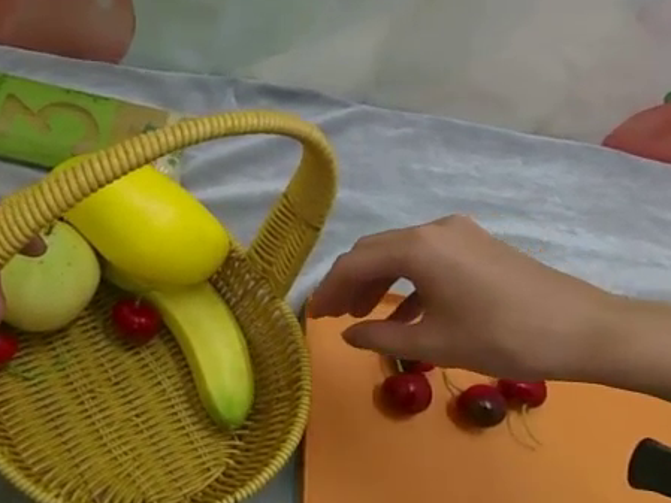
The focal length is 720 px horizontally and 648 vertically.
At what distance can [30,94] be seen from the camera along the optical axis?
0.52 meters

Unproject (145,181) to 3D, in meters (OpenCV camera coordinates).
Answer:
(-0.110, -0.046, 0.410)

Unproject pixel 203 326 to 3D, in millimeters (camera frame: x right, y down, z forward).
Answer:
(-81, 52, 441)

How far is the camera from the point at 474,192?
0.66m

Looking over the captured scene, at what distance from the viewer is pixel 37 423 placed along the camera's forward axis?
407 mm

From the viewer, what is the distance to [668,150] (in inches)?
29.88

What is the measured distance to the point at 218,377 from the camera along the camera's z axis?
0.43 m

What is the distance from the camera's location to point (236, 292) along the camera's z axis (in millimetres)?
469

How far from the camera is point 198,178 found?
56.2cm

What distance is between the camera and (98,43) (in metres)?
0.59

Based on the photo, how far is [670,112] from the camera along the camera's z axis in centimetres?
71.9

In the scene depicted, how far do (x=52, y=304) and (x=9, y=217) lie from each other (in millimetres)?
178

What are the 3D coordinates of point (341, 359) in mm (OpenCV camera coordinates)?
(3, 86, 523)
